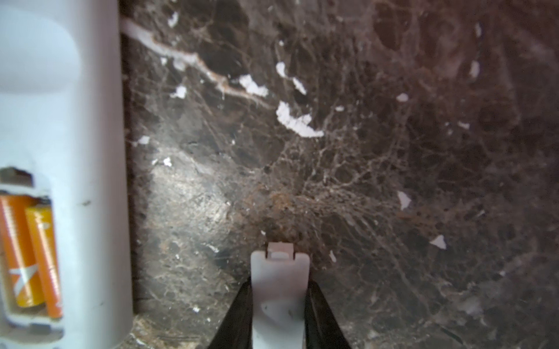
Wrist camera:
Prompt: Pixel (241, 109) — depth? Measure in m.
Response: 0.079m.

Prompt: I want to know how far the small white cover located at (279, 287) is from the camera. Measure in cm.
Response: 8.6cm.

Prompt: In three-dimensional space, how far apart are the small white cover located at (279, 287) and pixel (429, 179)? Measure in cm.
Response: 7.9cm.

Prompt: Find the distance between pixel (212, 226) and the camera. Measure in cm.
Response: 9.0cm.

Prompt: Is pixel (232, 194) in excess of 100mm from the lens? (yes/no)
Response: No.

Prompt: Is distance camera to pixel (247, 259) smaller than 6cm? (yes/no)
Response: No.

